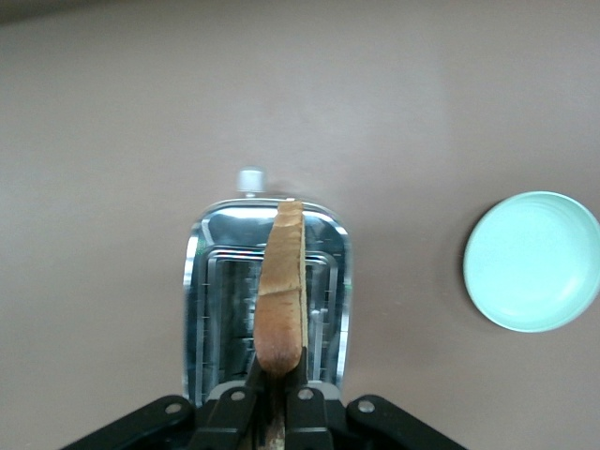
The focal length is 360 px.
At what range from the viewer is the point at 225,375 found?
0.361 metres

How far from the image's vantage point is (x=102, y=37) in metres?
0.475

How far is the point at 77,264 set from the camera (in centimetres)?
51.0

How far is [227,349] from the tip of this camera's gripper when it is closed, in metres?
0.213

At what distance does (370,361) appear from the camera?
1.753 ft

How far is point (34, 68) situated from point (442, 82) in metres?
0.546

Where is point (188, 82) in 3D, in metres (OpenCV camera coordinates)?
(-0.153, -0.197, 0.484)

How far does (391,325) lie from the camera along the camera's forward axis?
1.735 ft

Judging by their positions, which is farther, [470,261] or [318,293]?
[470,261]

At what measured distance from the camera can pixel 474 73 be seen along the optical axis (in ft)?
1.607

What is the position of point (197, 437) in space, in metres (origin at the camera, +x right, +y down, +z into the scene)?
(-0.026, 0.052, 0.090)

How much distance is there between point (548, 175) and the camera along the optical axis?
50.8 centimetres

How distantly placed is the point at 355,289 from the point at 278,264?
378 mm

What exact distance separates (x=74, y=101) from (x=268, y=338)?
0.506 meters

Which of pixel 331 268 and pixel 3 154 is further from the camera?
pixel 3 154

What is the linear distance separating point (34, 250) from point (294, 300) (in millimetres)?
523

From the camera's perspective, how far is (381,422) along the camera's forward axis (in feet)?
0.333

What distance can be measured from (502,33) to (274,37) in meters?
0.306

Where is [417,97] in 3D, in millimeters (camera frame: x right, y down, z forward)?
(156, -179, 492)

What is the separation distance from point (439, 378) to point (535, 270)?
0.691 feet

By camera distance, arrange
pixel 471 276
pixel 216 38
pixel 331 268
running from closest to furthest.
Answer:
pixel 331 268 → pixel 216 38 → pixel 471 276

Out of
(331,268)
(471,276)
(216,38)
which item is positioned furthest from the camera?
(471,276)

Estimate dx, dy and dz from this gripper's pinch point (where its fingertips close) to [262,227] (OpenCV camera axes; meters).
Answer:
(-0.026, -0.064, 0.166)

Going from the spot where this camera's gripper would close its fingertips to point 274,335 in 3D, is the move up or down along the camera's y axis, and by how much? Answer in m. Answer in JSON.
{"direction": "up", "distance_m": 0.024}

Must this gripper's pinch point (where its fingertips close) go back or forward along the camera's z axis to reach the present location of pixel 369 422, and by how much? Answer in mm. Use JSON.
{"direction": "back", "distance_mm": 62}

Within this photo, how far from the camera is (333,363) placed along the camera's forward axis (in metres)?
0.355
